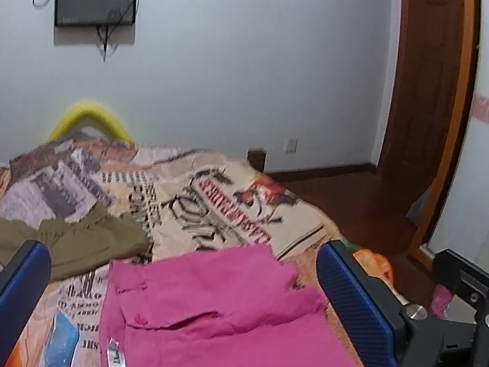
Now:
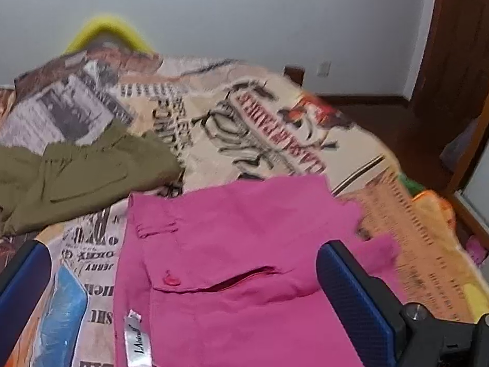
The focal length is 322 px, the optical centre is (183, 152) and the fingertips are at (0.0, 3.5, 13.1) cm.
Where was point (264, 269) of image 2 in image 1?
[211, 313]
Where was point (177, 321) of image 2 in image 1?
[144, 346]
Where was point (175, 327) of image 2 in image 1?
[143, 349]
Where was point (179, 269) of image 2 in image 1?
[147, 313]
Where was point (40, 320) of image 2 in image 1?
[44, 348]
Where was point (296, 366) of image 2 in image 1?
out of view
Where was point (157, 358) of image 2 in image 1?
out of view
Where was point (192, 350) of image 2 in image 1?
[155, 363]
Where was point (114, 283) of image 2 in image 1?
[99, 323]
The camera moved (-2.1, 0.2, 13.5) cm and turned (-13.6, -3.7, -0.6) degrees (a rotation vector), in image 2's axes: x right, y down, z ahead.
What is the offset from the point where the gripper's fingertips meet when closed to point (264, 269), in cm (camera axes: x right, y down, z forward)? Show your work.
In image 1: (211, 313)
Lens distortion: too large to triangulate
Depth by eye: about 31.4 cm
Right of the camera: about 8.5 cm
Down from the camera: about 12.3 cm
Offset = (right, down, depth) - fingertips = (8.5, 12.3, 31.4) - (0.0, 3.5, 13.1) = (8.5, 8.8, 18.3) cm
Between the fingers? no
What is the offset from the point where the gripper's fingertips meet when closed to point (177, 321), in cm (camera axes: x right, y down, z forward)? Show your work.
In image 1: (144, 346)
Lens distortion: too large to triangulate
Depth by eye: about 25.3 cm
Right of the camera: about -0.6 cm
Down from the camera: about 14.8 cm
Offset = (right, down, depth) - fingertips = (-0.6, 14.8, 25.3) - (0.0, 3.5, 13.1) = (-0.6, 11.3, 12.2) cm
Between the fingers? no
